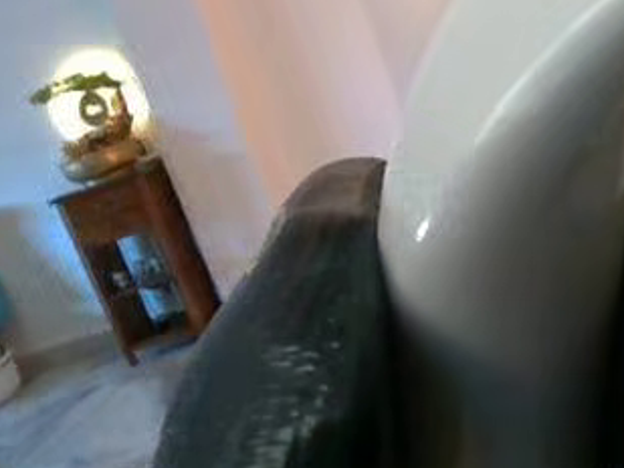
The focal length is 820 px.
Input: Estimate the true distance between the point at (x=443, y=269) and the point at (x=620, y=347).
Output: Roughly 1.6 cm.
Input: Quick check: how far is the point at (x=410, y=269) from the point at (x=522, y=380)?
Output: Roughly 1.3 cm.
Input: depth from camera for the point at (x=423, y=349)
Output: Roughly 6.9 cm.
